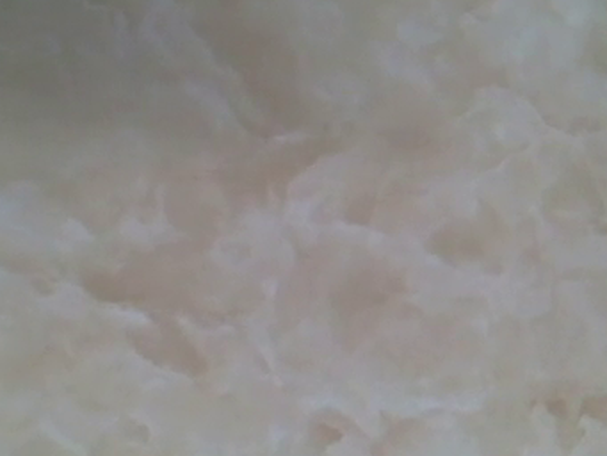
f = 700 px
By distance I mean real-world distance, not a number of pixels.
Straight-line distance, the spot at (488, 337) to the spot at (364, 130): 93 millimeters.
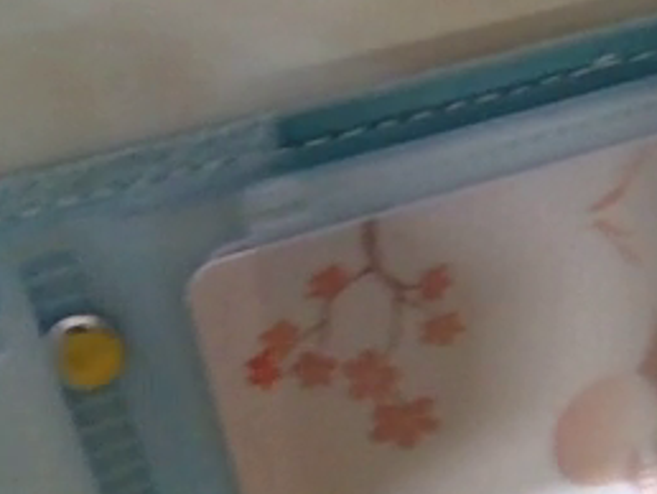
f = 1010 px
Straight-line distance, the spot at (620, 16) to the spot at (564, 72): 9 millimeters.
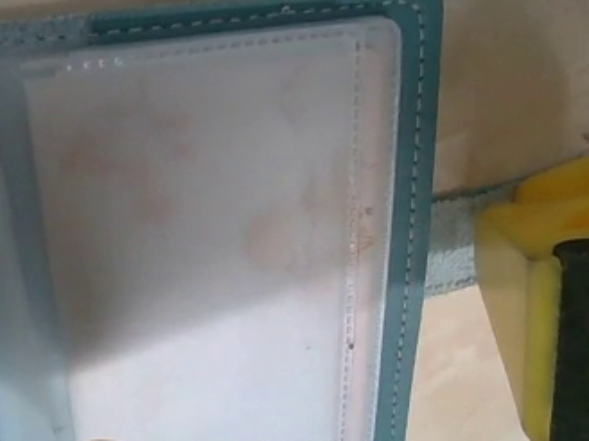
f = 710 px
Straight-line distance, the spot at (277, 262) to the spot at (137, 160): 34 millimeters.
